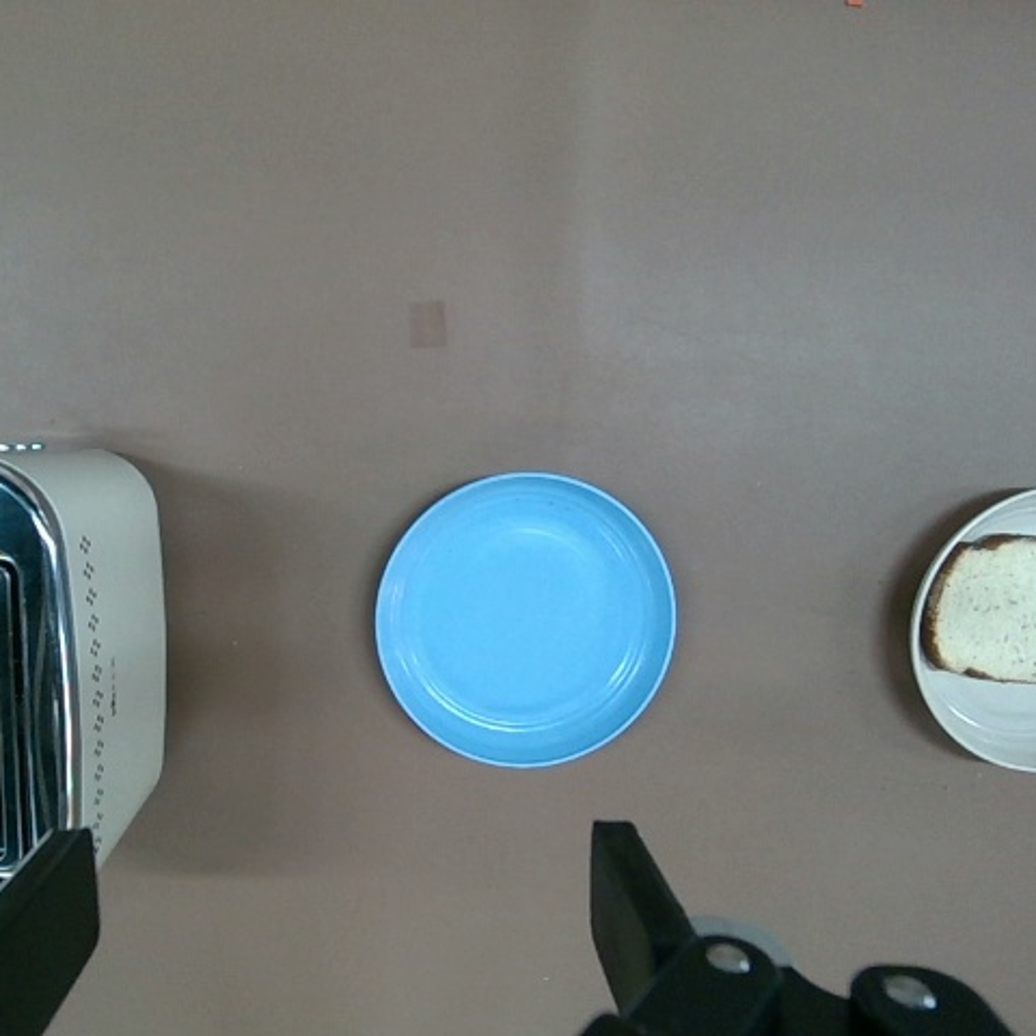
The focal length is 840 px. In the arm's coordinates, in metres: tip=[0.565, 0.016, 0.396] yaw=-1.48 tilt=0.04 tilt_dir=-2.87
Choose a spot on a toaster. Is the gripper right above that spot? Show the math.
Toaster: at (9, 560)
Going straight down, the gripper lands at: (383, 544)
Error right in the image ~ -0.168 m
Error up in the image ~ 0.023 m
Image right, in the arm's axes = (cos(yaw), sin(yaw)) = (cos(-1.48), sin(-1.48)) = (0.091, -0.996)
Image up, in the arm's axes = (-sin(yaw), cos(yaw)) = (0.996, 0.091)
Move = error right * image right + error up * image up = -0.168 * (0.091, -0.996) + 0.023 * (0.996, 0.091) = (0.008, 0.169) m
Goal = tip + move = (0.565, 0.016) + (0.008, 0.169) = (0.573, 0.185) m
Distance to move = sqrt(0.008**2 + 0.169**2) = 0.169 m
Lined up (within 0.02 m)? 0.169 >= 0.02, so no
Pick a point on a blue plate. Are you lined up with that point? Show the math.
Blue plate: at (527, 614)
Going straight down, the gripper lands at: (383, 544)
Error right in the image ~ 0.097 m
Error up in the image ~ -0.049 m
Image right, in the arm's axes = (cos(yaw), sin(yaw)) = (cos(-1.48), sin(-1.48)) = (0.091, -0.996)
Image up, in the arm's axes = (-sin(yaw), cos(yaw)) = (0.996, 0.091)
Move = error right * image right + error up * image up = 0.097 * (0.091, -0.996) + (-0.049) * (0.996, 0.091) = (-0.040, -0.101) m
Goal = tip + move = (0.565, 0.016) + (-0.040, -0.101) = (0.525, -0.085) m
Distance to move = sqrt((-0.040)**2 + (-0.101)**2) = 0.109 m
Lined up (within 0.02 m)? 0.109 >= 0.02, so no
